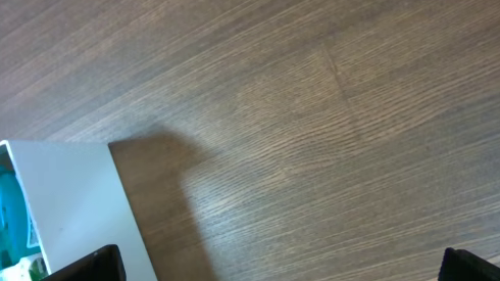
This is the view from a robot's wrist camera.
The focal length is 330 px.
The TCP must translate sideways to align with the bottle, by 20.3 cm left.
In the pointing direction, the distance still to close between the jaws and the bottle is 10.6 cm.
